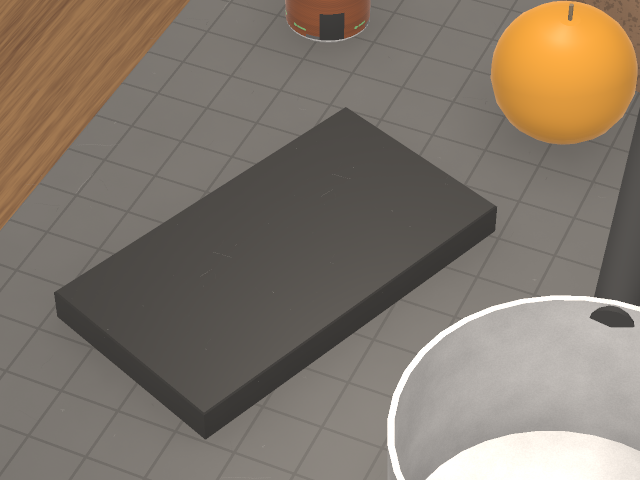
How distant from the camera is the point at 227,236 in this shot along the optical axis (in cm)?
103.1

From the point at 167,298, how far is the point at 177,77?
0.677ft

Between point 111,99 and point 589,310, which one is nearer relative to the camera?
point 589,310

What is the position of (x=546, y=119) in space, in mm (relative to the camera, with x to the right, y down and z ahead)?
(127, -67, 1074)

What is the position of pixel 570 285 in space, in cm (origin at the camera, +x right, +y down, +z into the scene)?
(13.5, 2.4, 103.3)

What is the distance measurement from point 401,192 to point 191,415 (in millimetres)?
188

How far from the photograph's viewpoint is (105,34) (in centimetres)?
246.8

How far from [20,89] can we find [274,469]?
151.8 centimetres

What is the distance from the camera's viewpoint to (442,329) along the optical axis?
1.01 metres

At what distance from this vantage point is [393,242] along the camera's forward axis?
1028 mm

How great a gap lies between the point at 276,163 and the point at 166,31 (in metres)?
0.16

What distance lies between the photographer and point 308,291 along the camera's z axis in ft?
3.29

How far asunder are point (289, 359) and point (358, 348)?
0.147 ft

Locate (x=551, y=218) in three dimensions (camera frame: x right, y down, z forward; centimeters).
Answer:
(12.9, -1.2, 107.1)

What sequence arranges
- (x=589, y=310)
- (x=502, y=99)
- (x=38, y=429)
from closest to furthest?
(x=589, y=310), (x=38, y=429), (x=502, y=99)

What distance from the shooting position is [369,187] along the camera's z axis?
3.475 ft

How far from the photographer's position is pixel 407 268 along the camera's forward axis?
1.01 meters

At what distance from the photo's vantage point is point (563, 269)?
3.418 feet

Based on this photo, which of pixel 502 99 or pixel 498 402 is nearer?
pixel 498 402

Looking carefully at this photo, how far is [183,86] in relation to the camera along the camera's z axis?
3.783 feet

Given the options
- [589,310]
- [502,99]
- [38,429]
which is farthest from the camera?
[502,99]

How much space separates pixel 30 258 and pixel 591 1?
361mm
